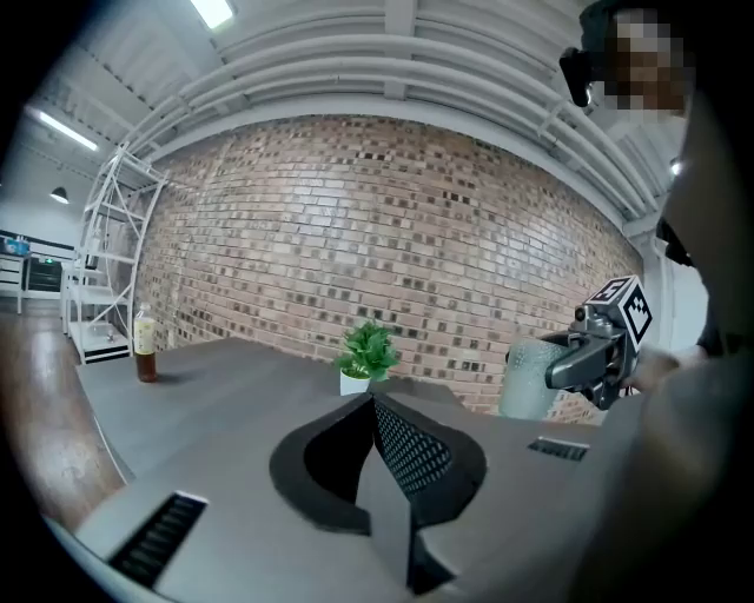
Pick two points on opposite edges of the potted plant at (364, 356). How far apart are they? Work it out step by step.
True size ~ 20.1 cm
Endpoints: (335, 361), (395, 352)
Size in pixels = sqrt((395 - 335)**2 + (361 - 352)**2) = 61 px
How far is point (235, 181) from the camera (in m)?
0.892
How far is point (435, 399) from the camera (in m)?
0.664
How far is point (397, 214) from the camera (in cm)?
87.2
